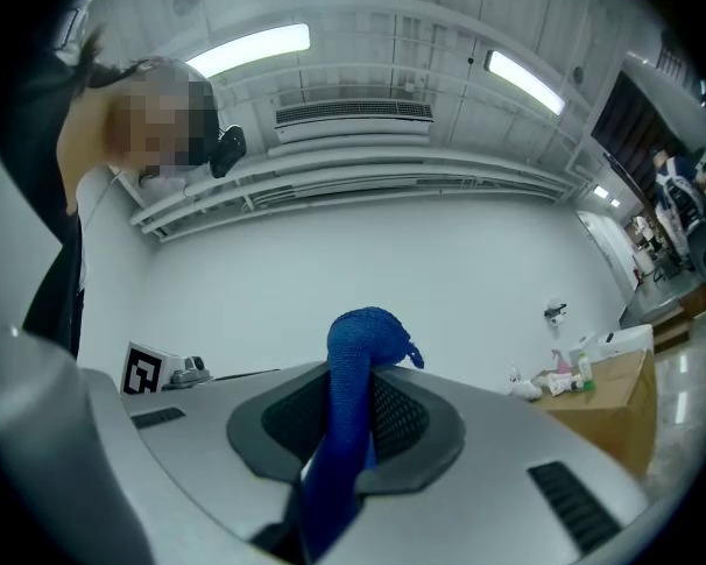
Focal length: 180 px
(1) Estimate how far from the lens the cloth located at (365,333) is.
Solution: Depth: 9.8cm.
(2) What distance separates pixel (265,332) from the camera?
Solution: Approximately 108.8cm.
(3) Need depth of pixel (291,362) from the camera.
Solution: Depth: 99.9cm.
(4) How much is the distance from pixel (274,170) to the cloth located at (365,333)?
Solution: Close to 166.5cm.
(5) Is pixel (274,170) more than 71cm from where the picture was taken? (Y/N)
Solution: Y.
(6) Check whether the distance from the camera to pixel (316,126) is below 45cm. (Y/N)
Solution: N.
